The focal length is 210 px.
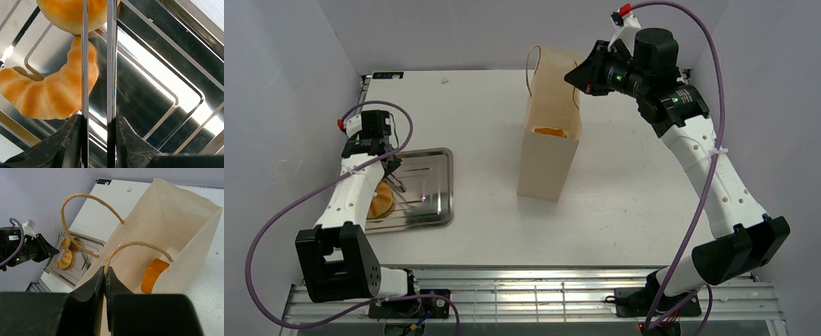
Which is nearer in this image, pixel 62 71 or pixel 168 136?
pixel 62 71

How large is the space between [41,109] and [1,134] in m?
0.084

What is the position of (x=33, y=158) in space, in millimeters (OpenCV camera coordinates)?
(-29, 27, 75)

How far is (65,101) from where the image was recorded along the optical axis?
0.221 meters

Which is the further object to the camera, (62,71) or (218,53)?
(218,53)

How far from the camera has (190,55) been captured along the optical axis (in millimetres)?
253

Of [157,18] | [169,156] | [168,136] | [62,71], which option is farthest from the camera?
[168,136]

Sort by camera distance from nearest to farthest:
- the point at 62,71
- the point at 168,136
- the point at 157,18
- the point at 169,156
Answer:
the point at 169,156 → the point at 62,71 → the point at 157,18 → the point at 168,136

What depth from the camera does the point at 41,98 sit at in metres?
0.221

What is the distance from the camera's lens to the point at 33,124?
0.874ft

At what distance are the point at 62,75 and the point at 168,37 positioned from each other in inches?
5.04

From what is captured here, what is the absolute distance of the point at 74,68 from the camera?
0.223 m

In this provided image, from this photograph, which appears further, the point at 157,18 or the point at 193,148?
the point at 193,148

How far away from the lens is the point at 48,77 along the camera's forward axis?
0.744ft

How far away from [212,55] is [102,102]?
5.54 inches

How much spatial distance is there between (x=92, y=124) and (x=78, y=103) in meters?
0.050

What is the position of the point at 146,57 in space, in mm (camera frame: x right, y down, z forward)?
(40, -31, 253)

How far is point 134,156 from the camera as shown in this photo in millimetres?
78

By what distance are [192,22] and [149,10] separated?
0.050 meters

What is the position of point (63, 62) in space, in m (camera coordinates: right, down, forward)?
(-0.058, -0.026, 0.254)

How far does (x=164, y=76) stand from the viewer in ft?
0.842

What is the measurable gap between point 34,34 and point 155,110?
171mm

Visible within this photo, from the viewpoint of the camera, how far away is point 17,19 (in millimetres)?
248
